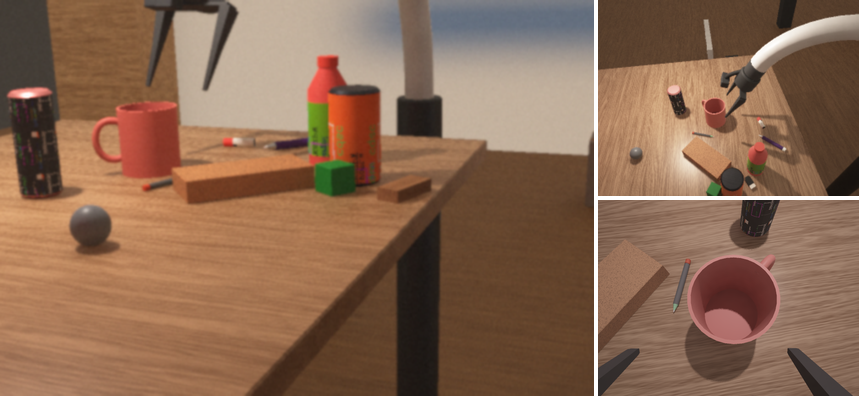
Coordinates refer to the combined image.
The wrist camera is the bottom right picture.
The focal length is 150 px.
Considering the box and the mug, the one nearest the gripper tips turns out to be the mug.
The end effector points straight at the pen after shifting 6.0 cm to the left and 3.1 cm up.
To be level with the pen, the gripper must still advance 13.4 cm.
